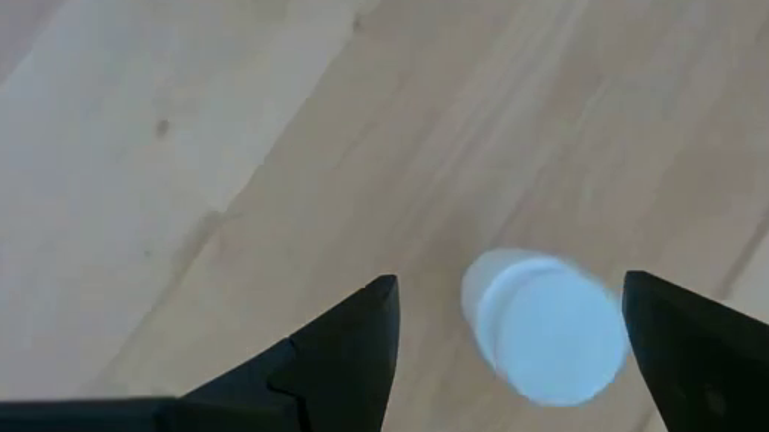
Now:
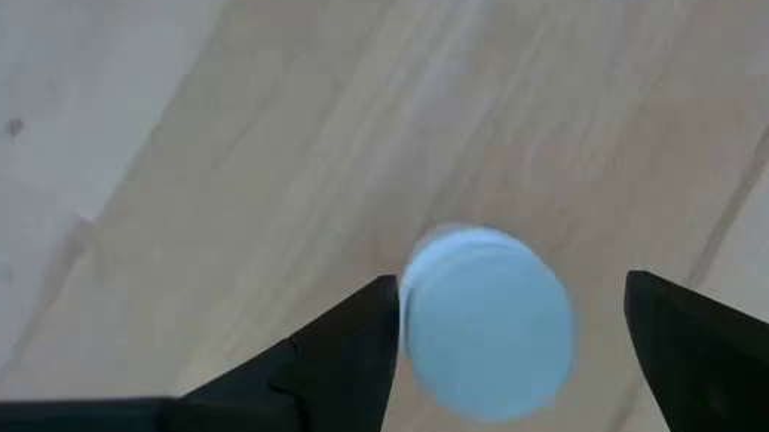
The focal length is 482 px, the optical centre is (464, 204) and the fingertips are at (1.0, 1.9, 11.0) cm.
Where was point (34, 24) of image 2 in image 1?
[188, 44]
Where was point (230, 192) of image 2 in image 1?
[339, 195]
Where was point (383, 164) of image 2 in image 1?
[467, 183]
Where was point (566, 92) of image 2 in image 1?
[622, 136]
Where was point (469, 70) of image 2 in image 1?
[545, 109]
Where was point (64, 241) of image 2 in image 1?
[197, 227]
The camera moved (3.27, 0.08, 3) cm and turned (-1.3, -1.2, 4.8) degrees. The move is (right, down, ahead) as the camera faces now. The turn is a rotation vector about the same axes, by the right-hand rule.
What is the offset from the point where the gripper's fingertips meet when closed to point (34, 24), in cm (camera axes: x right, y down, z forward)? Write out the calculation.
Same point in image 1: (188, 44)
Lens distortion: small
With the camera's turn undone = (188, 44) rotated by (1.3, 1.2, -4.8) degrees = (187, 57)
Parallax in x = 187 - 34 = 153 px
Pixels from centre = 187 - 464 = -277 px
Depth = (focal length · move right - pixels from centre · move ahead) / parallax = (482 · 3.27 - (-277) · 3) / 153 = (1576.14 - (-831)) / 153 = 2407.14 / 153 = 15.7 cm
Right of the camera ≈ -14.2 cm
Down from the camera ≈ -6.0 cm
Offset = (right, down, depth) - fingertips = (-14.2, -6.0, 15.7) - (1.0, 1.9, 11.0) = (-15.2, -7.9, 4.7) cm
Between the fingers? no
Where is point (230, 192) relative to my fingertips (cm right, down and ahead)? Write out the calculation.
Same point in image 1: (339, 195)
Lens distortion: small
With the camera's turn undone = (339, 195) rotated by (1.3, 1.2, -4.8) degrees = (349, 194)
Parallax in x = 349 - 230 = 119 px
Pixels from centre = 349 - 464 = -115 px
Depth = (focal length · move right - pixels from centre · move ahead) / parallax = (482 · 3.27 - (-115) · 3) / 119 = (1576.14 - (-345)) / 119 = 1921.14 / 119 = 16.1 cm
Right of the camera = (x - centre x) · depth / focal length = (230 - 464) · 16.1 / 482 = -7.8 cm
Down from the camera = (y - centre y) · depth / focal length = (192 - 204) · 16.1 / 482 = -0.4 cm
Offset = (right, down, depth) - fingertips = (-7.8, -0.4, 16.1) - (1.0, 1.9, 11.0) = (-8.8, -2.3, 5.1) cm
Between the fingers? no
